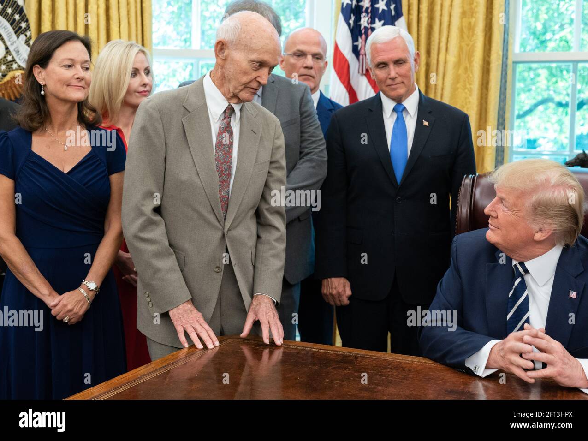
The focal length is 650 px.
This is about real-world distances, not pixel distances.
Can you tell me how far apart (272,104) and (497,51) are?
102 inches

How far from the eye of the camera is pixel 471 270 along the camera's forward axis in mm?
2108

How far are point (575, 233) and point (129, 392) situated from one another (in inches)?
55.3

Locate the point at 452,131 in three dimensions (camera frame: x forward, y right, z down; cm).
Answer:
(307, 76, -42)

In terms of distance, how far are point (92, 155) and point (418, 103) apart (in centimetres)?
155

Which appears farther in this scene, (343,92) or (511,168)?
(343,92)

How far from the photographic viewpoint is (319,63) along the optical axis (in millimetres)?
3839

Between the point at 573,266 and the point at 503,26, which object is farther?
the point at 503,26

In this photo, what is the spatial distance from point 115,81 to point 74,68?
668 millimetres

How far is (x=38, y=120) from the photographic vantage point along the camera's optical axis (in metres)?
2.60

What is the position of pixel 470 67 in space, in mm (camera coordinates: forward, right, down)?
(4950, 1354, -1172)

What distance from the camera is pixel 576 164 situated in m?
4.18

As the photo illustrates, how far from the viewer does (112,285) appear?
8.92ft

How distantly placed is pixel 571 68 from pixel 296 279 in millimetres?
3449

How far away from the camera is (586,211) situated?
228 centimetres

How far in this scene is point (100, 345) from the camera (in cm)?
264

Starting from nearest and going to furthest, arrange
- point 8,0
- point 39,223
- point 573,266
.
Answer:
1. point 573,266
2. point 39,223
3. point 8,0

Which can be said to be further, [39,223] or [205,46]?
[205,46]

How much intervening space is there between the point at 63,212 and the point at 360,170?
1345mm

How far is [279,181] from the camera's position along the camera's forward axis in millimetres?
2401

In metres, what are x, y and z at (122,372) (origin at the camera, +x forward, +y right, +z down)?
(2.73, -0.72, 0.64)

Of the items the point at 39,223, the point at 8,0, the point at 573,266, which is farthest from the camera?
the point at 8,0
